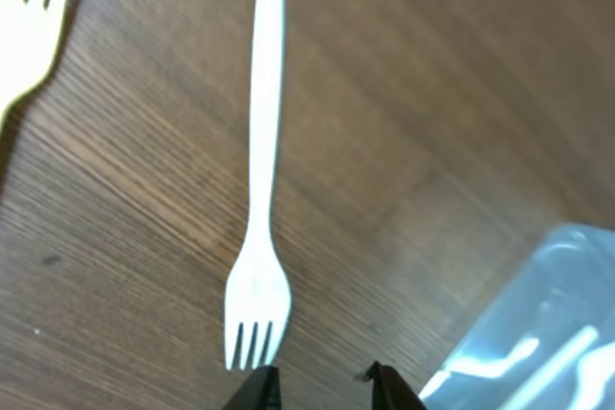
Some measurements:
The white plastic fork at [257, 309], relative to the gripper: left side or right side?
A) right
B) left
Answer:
B) left
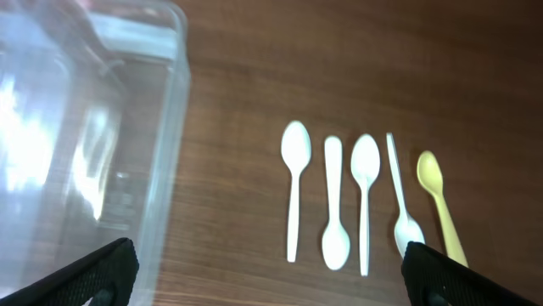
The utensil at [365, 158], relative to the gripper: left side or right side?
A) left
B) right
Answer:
B) right
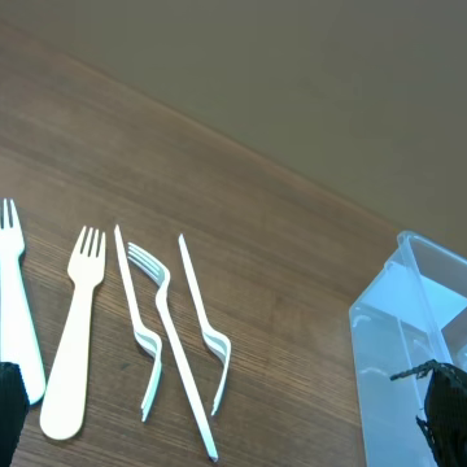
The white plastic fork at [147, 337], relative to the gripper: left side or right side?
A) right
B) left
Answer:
B) left
